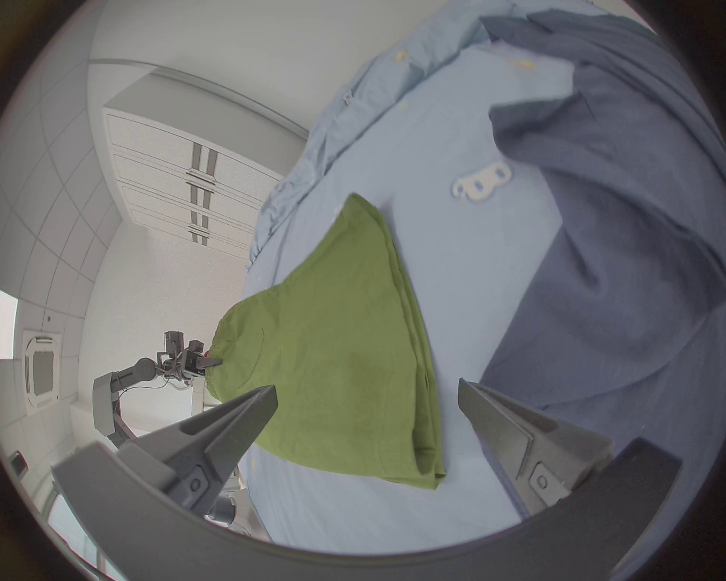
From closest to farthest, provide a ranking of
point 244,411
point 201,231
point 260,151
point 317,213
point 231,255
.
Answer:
point 244,411
point 317,213
point 260,151
point 201,231
point 231,255

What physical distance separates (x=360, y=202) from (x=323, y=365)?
18.8 centimetres

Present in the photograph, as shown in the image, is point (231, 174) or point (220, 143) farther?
point (231, 174)

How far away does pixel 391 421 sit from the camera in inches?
4.62

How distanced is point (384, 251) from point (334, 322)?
8.7 cm

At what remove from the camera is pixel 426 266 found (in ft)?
0.50

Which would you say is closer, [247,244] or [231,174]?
[231,174]

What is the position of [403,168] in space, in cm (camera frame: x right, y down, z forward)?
(5.0, -14.8, 21.2)

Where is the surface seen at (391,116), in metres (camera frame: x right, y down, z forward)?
(0.055, -0.330, 0.292)

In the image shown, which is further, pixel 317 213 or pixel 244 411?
pixel 317 213

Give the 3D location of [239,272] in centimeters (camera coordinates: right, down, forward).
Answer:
(-166.0, -24.7, 239.2)

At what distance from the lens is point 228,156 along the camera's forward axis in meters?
0.92

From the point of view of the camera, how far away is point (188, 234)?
66.85 inches

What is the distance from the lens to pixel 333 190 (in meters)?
0.38

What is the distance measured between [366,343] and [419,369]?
5.3 cm

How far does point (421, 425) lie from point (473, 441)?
0.03 metres

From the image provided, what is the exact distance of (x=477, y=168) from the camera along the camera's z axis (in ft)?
0.44

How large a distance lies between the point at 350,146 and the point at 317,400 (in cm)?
50.1

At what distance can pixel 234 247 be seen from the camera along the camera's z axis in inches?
77.65

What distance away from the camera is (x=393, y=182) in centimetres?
22.0

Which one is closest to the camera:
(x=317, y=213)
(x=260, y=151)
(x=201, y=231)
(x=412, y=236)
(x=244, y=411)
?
(x=244, y=411)

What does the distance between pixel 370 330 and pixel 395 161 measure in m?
0.22

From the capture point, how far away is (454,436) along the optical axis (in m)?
0.10
